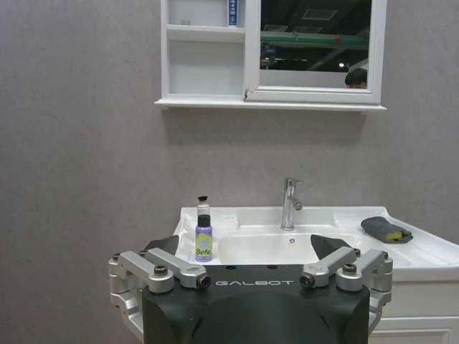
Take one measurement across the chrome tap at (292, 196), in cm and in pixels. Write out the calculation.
Real size ≈ 19.4 cm
Edge pixels: (290, 230), (294, 178)
Size in pixels = √((294 − 290)² + (230 − 178)²) = 52 px
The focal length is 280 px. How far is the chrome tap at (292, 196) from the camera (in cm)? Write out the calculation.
Distance from the camera = focal length × real size / size in pixels = 280 × 19.4 / 52 = 104.5 cm
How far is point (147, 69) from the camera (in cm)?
102.4
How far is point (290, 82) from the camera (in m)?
0.989
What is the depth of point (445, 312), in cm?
68.5
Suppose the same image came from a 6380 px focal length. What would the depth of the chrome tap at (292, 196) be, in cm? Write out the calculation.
Distance from the camera = focal length × real size / size in pixels = 6380 × 19.4 / 52 = 2380.2 cm
